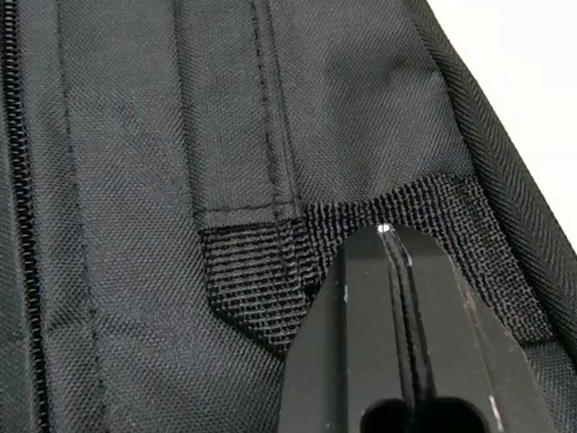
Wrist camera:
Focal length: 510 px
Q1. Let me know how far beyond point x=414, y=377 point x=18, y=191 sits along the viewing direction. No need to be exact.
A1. 4cm

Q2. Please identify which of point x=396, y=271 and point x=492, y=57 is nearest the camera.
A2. point x=396, y=271

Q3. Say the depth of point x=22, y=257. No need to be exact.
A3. 9cm

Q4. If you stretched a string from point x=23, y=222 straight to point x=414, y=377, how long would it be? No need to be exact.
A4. 7cm

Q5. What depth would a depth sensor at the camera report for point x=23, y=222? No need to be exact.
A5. 10cm

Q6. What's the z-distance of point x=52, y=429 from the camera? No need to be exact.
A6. 8cm

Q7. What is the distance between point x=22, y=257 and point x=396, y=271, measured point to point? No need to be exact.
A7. 6cm

